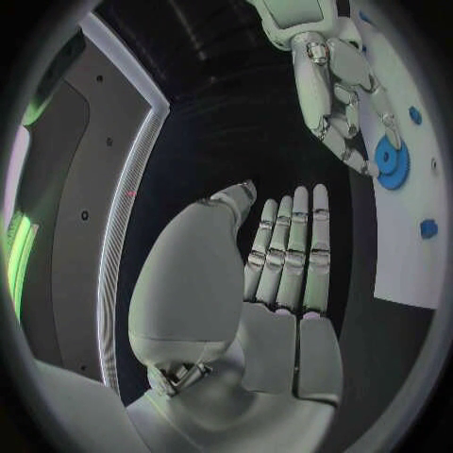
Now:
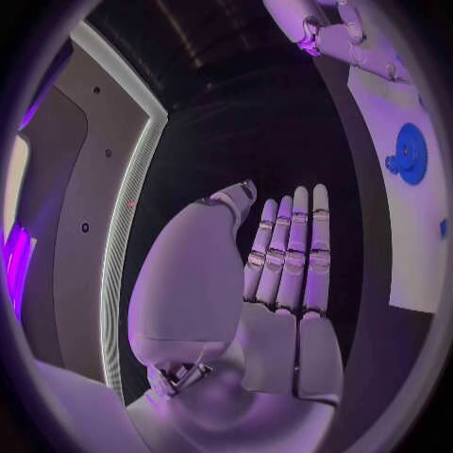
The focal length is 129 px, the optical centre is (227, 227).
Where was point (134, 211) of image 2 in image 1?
[133, 201]
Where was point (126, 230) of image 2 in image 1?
[125, 220]
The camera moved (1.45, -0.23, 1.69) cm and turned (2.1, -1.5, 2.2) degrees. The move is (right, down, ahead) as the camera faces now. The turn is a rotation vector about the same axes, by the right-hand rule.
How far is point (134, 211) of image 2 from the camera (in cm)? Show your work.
Same point in image 1: (133, 201)
Lens distortion: too large to triangulate
Depth ≈ 111.0 cm
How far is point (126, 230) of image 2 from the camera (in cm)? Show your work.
Same point in image 1: (125, 220)
Lens distortion: too large to triangulate
Depth ≈ 103.5 cm
